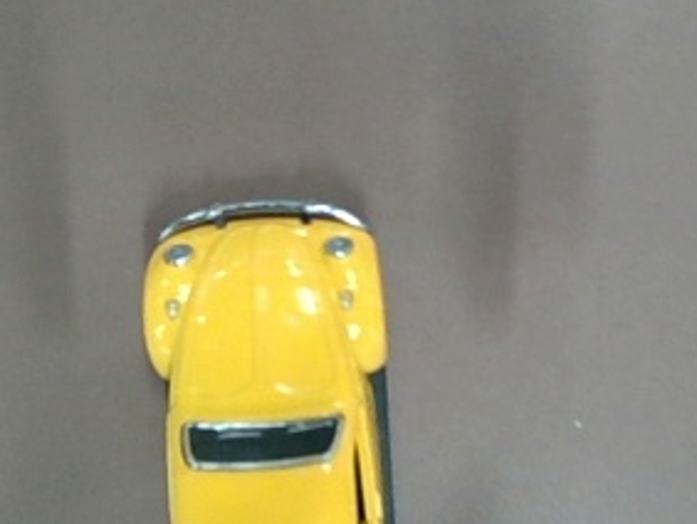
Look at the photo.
**What depth would a depth sensor at the camera report for the spot at pixel [443, 465]? In inches, please. Number only.**
8.0

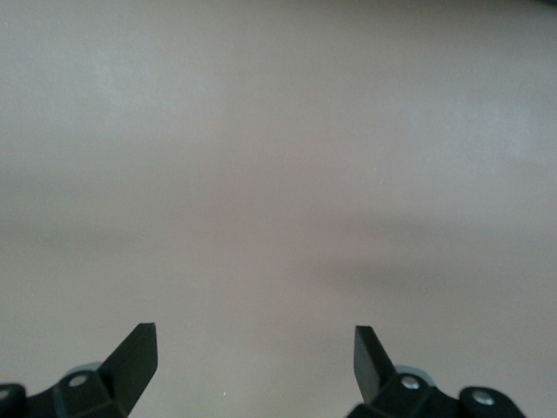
**What depth would a depth sensor at the camera report for the spot at pixel [175, 178]? In inches, please. Number only.**
21.1

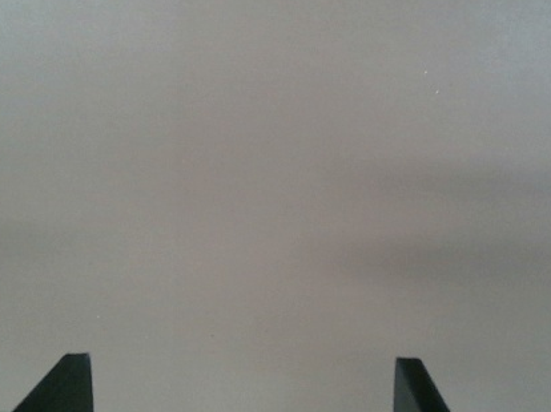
**What depth would a depth sensor at the camera report for the spot at pixel [328, 396]? In inches, please. Number only.**
23.7

